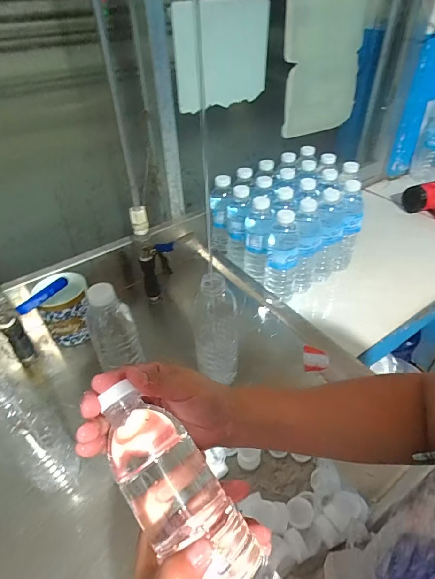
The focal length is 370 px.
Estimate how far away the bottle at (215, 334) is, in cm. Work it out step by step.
Endpoints: (216, 272), (215, 381)
Real size ≈ 15.5 cm
Apparent size = √((216 - 215)² + (381 - 272)²) = 109 px
Depth = focal length × real size / apparent size = 370 × 15.5 / 109 = 52.6 cm
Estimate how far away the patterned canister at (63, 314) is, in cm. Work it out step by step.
Endpoints: (63, 273), (63, 347)
Real size ≈ 13.2 cm
Apparent size = 347 - 273 = 74 px
Depth = focal length × real size / apparent size = 370 × 13.2 / 74 = 66.0 cm
